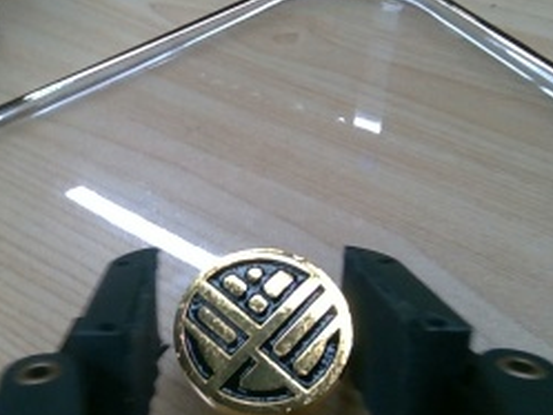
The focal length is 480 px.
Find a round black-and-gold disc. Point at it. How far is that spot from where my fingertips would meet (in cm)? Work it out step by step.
Where the fingertips would meet: pixel (248, 287), depth: about 11.2 cm
Round black-and-gold disc: pixel (265, 318), depth: about 8.1 cm
Forward = object depth - fingertip depth = 8.1 - 11.2 = -3.1 cm
Right of the fingertips: about 0.0 cm
Down from the fingertips: about 0.3 cm
Straight-line distance = sqrt(forward^2 + right^2 + down^2) = sqrt((-3.1)^2 + 0.0^2 + 0.3^2) = 3.1 cm
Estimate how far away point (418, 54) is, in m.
0.169
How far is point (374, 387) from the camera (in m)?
0.082
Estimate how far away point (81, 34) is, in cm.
19.6
